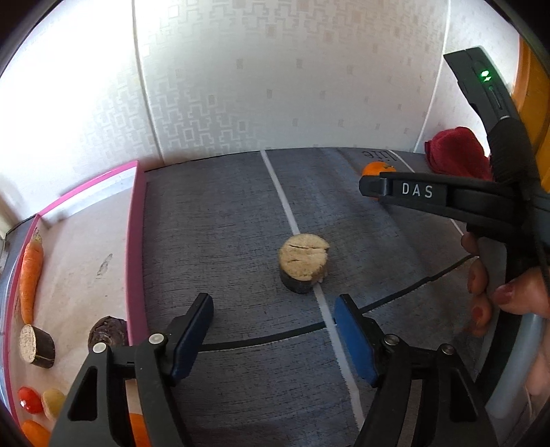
- Which is the closer of the two, the spot at 191,363 or the dark-skinned cut vegetable round at 303,263? Use a full sentence.
- Between the dark-skinned cut vegetable round at 303,263 and the spot at 191,363, the nearer to the camera turns out to be the spot at 191,363.
- Guess how far the spot at 230,346 is from the lens. No need to be exact. Tell me briefly.
- The spot at 230,346 is at a depth of 111 mm.
- Could you estimate how far the pink-rimmed tray at 134,248 is from the camera? No need to be exact. Use a full sentence.
- From the lens, the pink-rimmed tray at 134,248 is about 131 mm away.
- What is the Euclidean distance between the dark-skinned cut vegetable round at 303,263 and the pink-rimmed tray at 134,248? No need to be exact. Use a full sentence.
- Going straight from the dark-skinned cut vegetable round at 303,263 to the pink-rimmed tray at 134,248 covers 120 mm.
- The spot at 312,344 is it farther from camera than the spot at 330,259? Answer yes or no.
- No
- I'd like to know the distance between the spot at 206,209 and the spot at 230,346. No need to be exact. Use a full sentence.
- In the real scene, the spot at 206,209 and the spot at 230,346 are separated by 117 mm, point to point.
